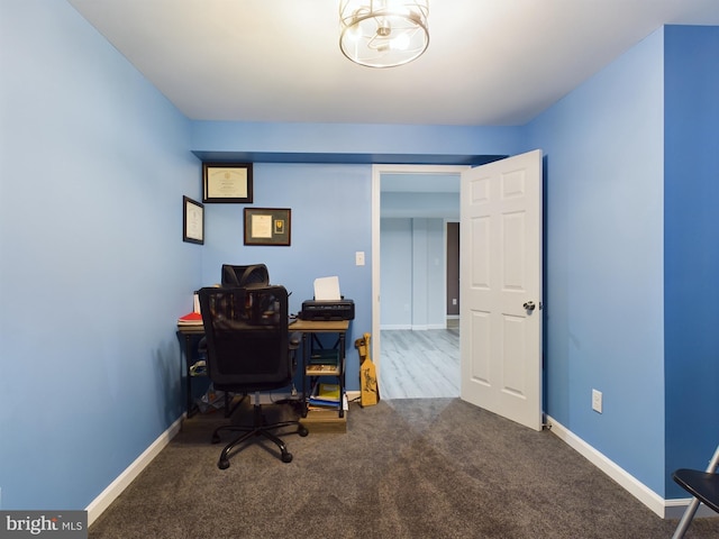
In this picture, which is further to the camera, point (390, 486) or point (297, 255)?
point (297, 255)

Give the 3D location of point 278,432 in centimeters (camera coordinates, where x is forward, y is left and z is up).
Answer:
(219, 58, -117)

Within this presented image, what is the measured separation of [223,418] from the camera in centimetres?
228

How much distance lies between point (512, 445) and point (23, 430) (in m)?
2.48

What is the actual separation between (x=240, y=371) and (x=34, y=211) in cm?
116

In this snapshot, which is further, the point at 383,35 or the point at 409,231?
the point at 409,231

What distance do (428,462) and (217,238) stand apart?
2.33 meters

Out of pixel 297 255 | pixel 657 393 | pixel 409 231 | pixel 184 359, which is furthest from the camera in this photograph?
pixel 409 231

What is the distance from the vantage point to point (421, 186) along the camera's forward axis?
4.56m

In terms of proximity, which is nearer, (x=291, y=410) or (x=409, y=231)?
(x=291, y=410)

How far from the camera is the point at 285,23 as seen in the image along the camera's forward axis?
1.42m

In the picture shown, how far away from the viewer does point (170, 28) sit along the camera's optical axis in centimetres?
146

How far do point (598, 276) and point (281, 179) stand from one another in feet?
8.00

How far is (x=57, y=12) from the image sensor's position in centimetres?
126

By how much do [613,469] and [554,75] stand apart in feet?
7.55

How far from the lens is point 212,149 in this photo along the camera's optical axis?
2424 millimetres

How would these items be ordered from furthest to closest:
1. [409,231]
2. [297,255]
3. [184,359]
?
1. [409,231]
2. [297,255]
3. [184,359]

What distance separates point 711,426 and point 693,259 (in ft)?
2.62

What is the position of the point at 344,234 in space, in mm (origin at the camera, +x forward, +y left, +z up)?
(2760, 136, 318)

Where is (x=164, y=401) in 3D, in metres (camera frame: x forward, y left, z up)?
(2.04, 1.29, -0.88)

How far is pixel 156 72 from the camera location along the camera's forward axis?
5.90ft

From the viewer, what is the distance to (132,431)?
170 centimetres

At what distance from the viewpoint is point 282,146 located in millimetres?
2459
